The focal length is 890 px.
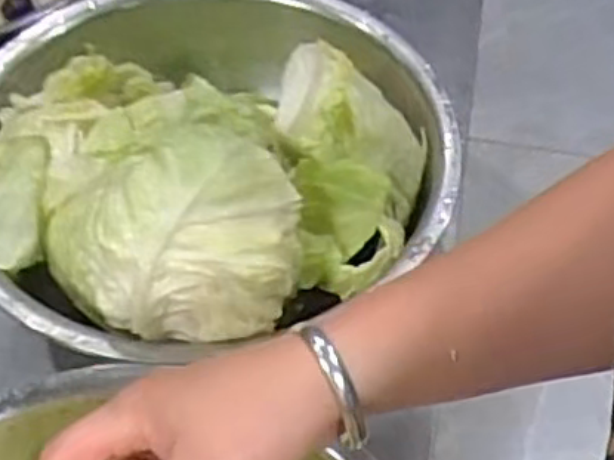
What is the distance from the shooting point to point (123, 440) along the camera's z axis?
366 mm

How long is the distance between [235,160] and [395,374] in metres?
0.190

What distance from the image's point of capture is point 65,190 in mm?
578

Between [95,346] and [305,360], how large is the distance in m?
0.193

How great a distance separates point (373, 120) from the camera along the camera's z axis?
1.869ft

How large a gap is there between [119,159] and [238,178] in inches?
3.16

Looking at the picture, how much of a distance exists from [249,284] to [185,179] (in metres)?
0.067

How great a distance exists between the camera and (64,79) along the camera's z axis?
622 millimetres

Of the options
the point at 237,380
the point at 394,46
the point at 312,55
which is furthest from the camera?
the point at 394,46

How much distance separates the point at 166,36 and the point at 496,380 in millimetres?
467

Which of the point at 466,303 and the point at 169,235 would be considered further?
the point at 169,235

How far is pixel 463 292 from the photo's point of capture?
0.364 meters

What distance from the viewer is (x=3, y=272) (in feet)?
1.804

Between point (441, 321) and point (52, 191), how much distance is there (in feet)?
1.023

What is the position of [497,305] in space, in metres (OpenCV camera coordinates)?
(0.079, 0.031, 0.364)

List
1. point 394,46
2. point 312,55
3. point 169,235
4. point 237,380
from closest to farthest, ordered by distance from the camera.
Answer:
point 237,380, point 169,235, point 312,55, point 394,46

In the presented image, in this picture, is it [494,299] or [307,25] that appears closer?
[494,299]

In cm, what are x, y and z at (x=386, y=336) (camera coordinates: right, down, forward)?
(3.3, 4.3, 36.2)

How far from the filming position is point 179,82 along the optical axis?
29.17 inches

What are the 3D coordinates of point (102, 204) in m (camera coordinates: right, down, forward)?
(-0.113, -0.014, 0.504)

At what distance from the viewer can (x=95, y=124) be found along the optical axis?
602 mm

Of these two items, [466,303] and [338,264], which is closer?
[466,303]

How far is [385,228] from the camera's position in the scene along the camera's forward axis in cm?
55.6
